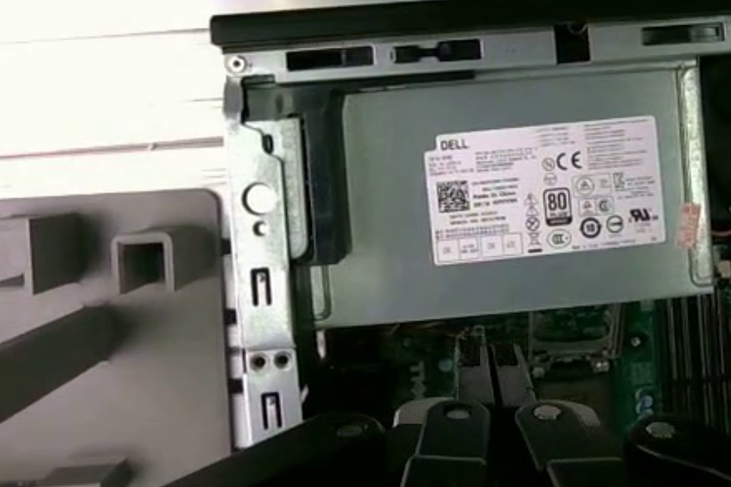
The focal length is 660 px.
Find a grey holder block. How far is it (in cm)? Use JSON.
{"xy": [52, 240], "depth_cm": 33.8}
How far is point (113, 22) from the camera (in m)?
0.366
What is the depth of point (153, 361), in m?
0.364
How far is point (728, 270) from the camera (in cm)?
35.0
